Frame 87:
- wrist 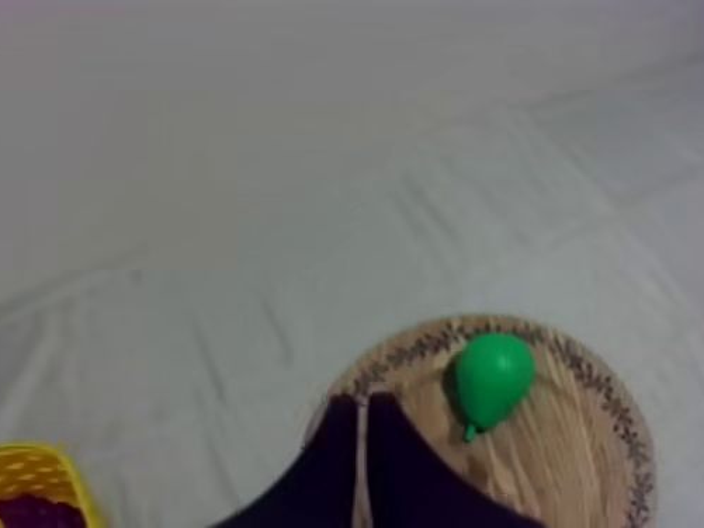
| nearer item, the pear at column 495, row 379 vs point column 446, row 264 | pear at column 495, row 379 |
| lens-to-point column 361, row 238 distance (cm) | 65 |
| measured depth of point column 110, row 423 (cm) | 51 |
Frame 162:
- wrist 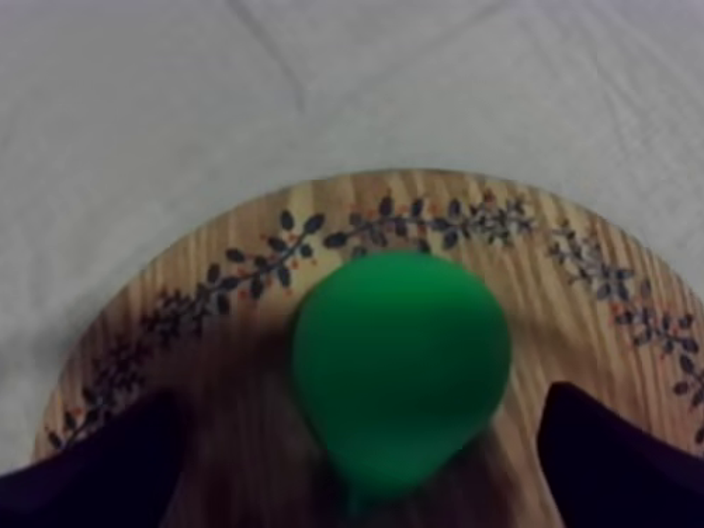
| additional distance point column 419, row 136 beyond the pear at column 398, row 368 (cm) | 7 |
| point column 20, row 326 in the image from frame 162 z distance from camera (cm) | 24 |
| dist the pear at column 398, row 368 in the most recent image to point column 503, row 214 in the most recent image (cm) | 9 |
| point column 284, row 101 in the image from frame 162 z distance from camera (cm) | 25 |
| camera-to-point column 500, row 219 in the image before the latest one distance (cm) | 65 |
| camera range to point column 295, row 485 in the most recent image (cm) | 20 |
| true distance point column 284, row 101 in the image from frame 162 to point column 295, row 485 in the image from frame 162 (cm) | 17 |
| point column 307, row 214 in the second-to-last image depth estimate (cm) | 66 |
